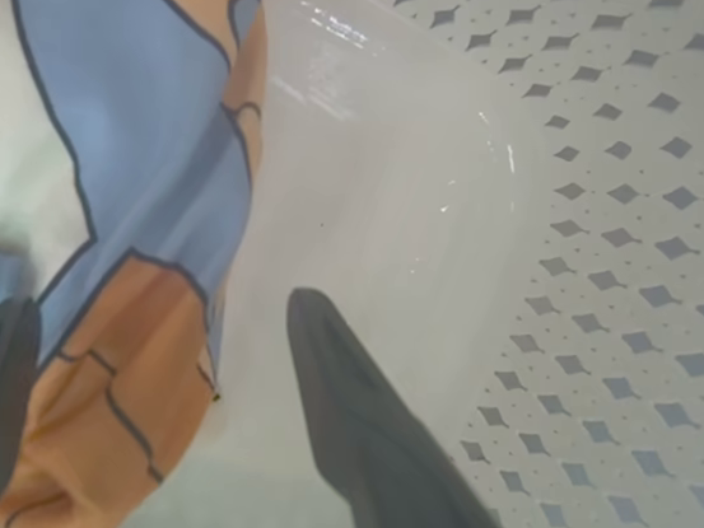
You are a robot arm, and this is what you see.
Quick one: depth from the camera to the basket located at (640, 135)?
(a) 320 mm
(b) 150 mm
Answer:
b
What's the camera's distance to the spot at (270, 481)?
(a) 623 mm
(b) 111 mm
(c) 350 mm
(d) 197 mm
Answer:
d
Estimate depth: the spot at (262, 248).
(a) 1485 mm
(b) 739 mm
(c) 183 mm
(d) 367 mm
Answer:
c
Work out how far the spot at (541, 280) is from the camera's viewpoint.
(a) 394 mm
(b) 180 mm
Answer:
b
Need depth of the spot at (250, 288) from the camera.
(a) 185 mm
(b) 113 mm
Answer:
a
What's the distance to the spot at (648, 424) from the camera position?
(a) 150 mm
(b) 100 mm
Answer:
a
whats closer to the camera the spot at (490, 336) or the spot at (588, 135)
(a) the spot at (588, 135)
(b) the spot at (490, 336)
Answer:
a
